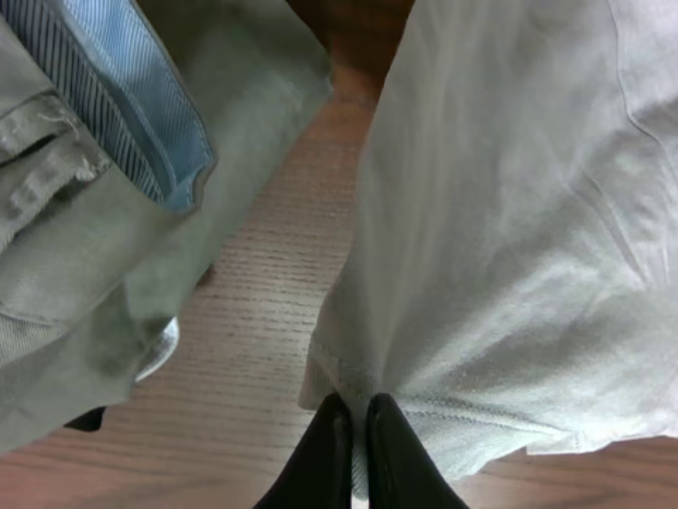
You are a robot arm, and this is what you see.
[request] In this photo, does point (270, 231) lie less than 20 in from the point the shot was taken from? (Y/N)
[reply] Y.
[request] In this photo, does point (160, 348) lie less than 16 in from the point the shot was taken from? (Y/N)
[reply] Y.
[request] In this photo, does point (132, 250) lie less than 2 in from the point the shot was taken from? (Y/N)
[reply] N.
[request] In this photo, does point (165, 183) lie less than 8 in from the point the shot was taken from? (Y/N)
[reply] Y.
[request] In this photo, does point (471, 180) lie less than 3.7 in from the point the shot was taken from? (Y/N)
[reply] N.
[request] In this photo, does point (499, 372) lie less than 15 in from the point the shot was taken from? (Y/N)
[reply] Y.
